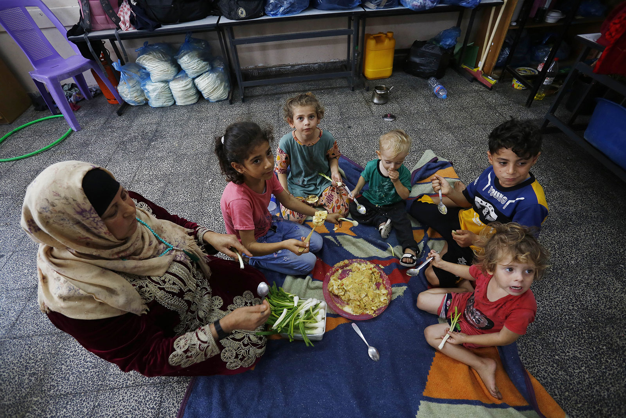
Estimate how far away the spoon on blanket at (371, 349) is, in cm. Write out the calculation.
Edges: (353, 322), (378, 360)
True size ≈ 26.2 cm
Size in the image = √((378 - 353)² + (360 - 322)²) = 45 px
Focal length ≈ 300 px
Distance = focal length · true size / size in the image = 300 · 26.2 / 45 = 174.7 cm
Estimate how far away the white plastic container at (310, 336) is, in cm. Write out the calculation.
Edges: (281, 336), (326, 309)
True size ≈ 31.6 cm
Size in the image = √((326 - 281)² + (336 - 309)²) = 52 px
Distance = focal length · true size / size in the image = 300 · 31.6 / 52 = 182.3 cm
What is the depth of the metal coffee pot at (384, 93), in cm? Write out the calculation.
Edges: (374, 87), (393, 87)
True size ≈ 26.0 cm
Size in the image = 393 - 374 = 19 px
Distance = focal length · true size / size in the image = 300 · 26.0 / 19 = 410.5 cm
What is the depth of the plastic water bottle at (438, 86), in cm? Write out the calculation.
Edges: (428, 79), (446, 97)
True size ≈ 34.9 cm
Size in the image = √((446 - 428)² + (97 - 79)²) = 25 px
Distance = focal length · true size / size in the image = 300 · 34.9 / 25 = 418.8 cm
